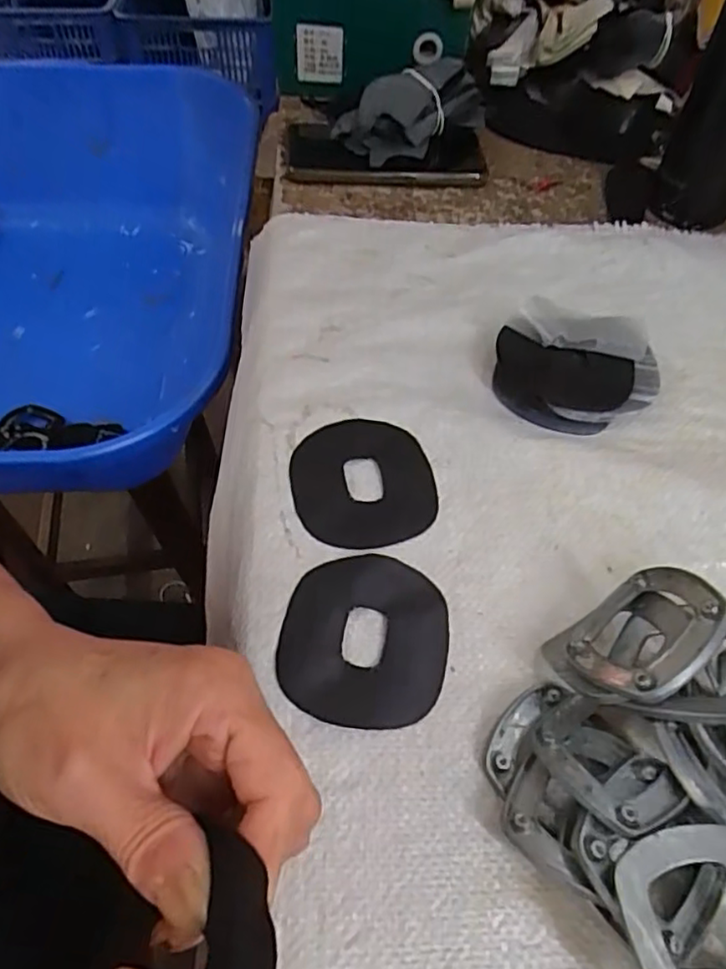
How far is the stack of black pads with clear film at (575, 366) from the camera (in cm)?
39.3
